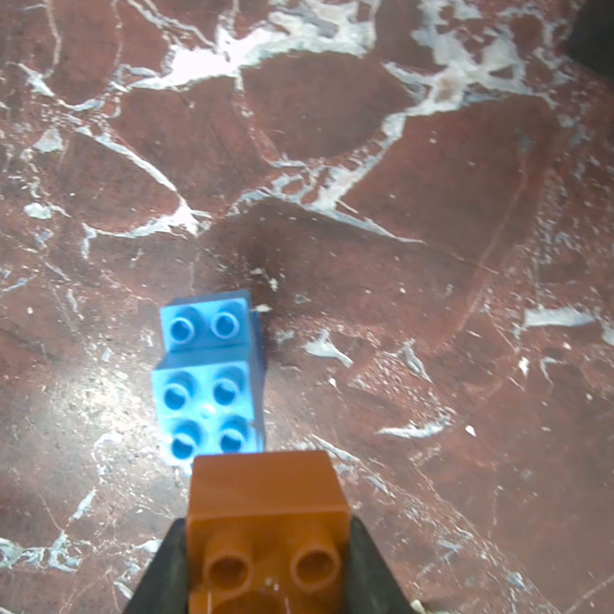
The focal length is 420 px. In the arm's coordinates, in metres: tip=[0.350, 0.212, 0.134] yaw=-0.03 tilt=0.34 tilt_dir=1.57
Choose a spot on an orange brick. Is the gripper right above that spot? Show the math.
Orange brick: at (267, 511)
Going straight down, the gripper lands at: (266, 538)
Error right in the picture ~ 0.001 m
Error up in the picture ~ 0.015 m
Picture right, in the arm's axes = (cos(yaw), sin(yaw)) = (cos(-0.03), sin(-0.03)) = (1.000, -0.030)
Picture up, in the arm's axes = (-sin(yaw), cos(yaw)) = (0.030, 1.000)
Move = error right * picture right + error up * picture up = 0.001 * (1.000, -0.030) + 0.015 * (0.030, 1.000) = (0.001, 0.015) m
Goal = tip + move = (0.350, 0.212) + (0.001, 0.015) = (0.351, 0.227) m
Distance to move = sqrt(0.001**2 + 0.015**2) = 0.015 m
Lined up (within 0.02 m)? 0.015 < 0.02, so yes
